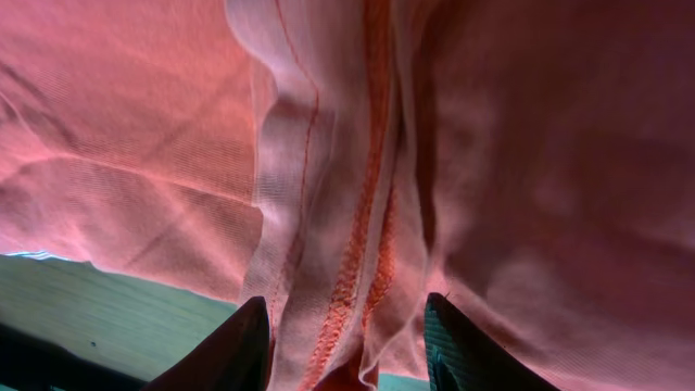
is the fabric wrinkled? yes, it's got folds and creases
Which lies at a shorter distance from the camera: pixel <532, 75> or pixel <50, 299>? pixel <532, 75>
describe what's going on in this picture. a wrist or gripper camera is looking down at a rumpled pinkish-red cloth that fills most of the view, with a folded strip running down the middle. two dark gripper fingers reach in from the bottom on either side of that strip. a bit of pale greenish surface shows at the lower left.
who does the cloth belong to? can't tell from the photo
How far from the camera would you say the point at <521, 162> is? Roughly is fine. 87 mm
